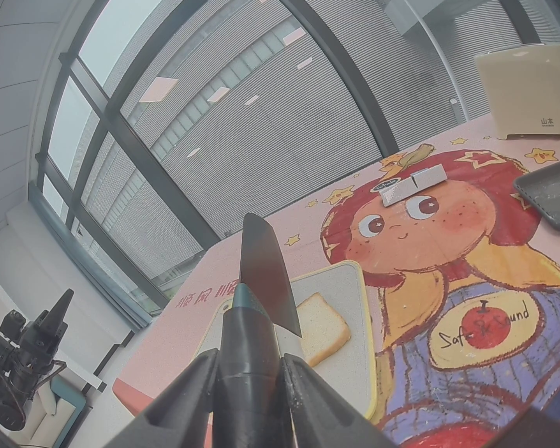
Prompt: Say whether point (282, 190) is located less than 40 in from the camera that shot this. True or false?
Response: False.

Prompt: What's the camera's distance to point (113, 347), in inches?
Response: About 81.9 in.

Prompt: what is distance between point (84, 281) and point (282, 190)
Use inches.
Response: About 121.3 in.

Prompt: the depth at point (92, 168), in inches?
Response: About 60.0 in.

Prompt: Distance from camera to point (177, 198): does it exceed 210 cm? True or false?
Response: False.

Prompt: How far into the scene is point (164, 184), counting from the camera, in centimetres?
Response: About 142.5 cm.

